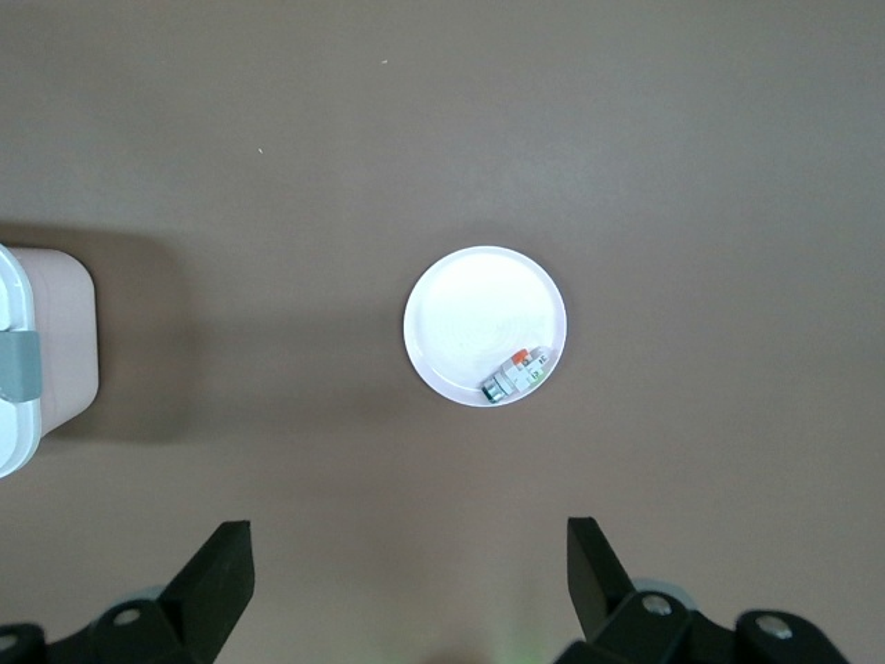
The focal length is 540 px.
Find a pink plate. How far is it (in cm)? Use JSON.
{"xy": [462, 313], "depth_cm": 61.6}
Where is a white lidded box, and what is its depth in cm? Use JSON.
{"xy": [21, 358], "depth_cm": 47.9}
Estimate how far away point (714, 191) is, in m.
0.595
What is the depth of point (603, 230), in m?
0.604
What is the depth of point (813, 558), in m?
0.668
